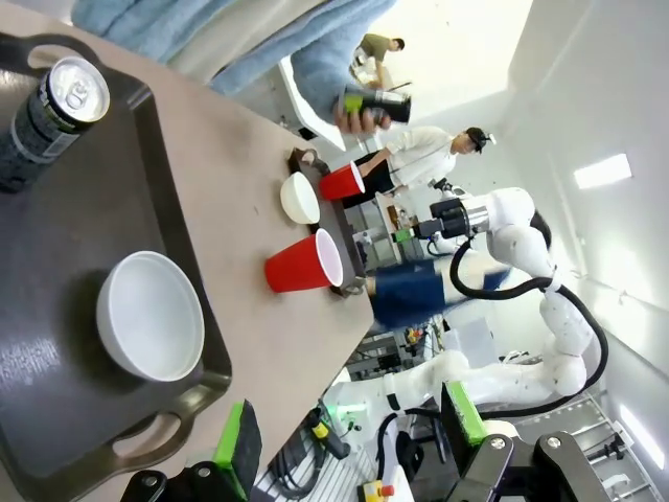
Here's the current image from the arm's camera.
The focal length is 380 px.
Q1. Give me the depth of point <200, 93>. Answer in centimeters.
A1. Around 57.7 cm.

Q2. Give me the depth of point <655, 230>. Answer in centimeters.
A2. Around 198.5 cm.

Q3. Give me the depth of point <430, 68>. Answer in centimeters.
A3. Around 390.5 cm.

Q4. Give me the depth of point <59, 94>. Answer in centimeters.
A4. Around 17.0 cm.

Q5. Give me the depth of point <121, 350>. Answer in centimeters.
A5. Around 24.2 cm.

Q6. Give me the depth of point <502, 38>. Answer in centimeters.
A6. Around 356.2 cm.

